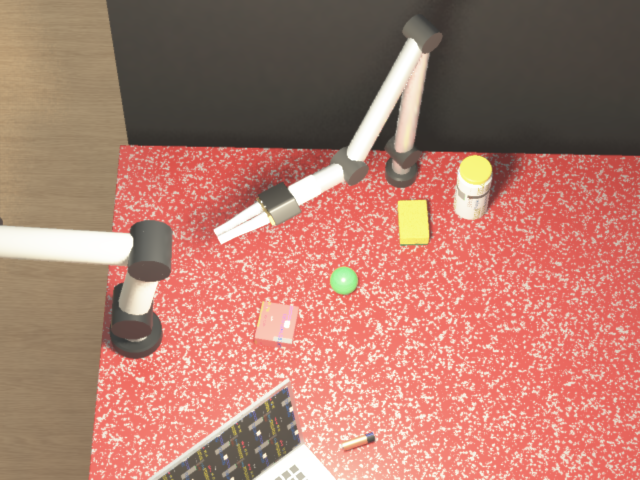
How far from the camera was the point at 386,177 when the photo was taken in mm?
3748

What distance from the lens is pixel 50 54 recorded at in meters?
4.88

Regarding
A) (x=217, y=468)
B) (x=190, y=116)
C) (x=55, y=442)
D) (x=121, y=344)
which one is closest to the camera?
(x=217, y=468)

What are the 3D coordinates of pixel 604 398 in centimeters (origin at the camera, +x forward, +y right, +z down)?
(350.4, 55.8, 31.1)

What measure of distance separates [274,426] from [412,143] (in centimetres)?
68.6

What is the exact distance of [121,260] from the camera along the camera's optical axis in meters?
3.27

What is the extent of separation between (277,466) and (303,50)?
890 mm

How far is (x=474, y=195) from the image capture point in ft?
11.89

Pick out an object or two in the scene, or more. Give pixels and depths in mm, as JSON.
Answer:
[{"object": "box", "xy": [276, 325], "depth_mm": 3551}, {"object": "sponge", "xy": [413, 222], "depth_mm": 3669}]

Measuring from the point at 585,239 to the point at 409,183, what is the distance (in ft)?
1.26

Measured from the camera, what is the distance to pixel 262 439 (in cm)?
333.0

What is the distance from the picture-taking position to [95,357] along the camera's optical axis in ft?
14.44

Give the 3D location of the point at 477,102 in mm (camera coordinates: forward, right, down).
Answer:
(3881, 342, -299)

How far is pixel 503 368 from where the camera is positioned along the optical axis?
3536mm

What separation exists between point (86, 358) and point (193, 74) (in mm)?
925

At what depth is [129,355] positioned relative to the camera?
352.7 cm

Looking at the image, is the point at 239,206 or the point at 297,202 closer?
the point at 297,202

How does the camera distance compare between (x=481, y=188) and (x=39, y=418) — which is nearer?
(x=481, y=188)
